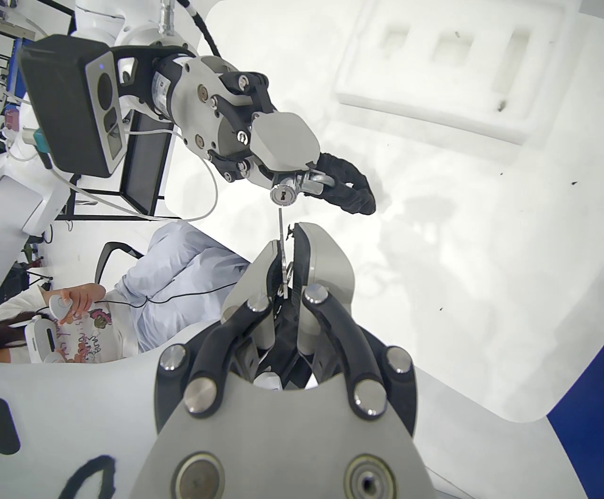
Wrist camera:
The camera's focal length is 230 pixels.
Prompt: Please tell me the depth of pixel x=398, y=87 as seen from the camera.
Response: Roughly 0.346 m.

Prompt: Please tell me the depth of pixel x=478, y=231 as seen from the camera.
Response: Roughly 0.338 m.

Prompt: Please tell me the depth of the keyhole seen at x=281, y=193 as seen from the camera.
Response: Roughly 0.155 m.

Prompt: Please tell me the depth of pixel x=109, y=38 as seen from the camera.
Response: Roughly 0.184 m.

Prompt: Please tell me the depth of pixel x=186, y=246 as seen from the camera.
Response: Roughly 0.843 m.

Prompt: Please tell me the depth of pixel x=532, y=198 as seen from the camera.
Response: Roughly 0.301 m.

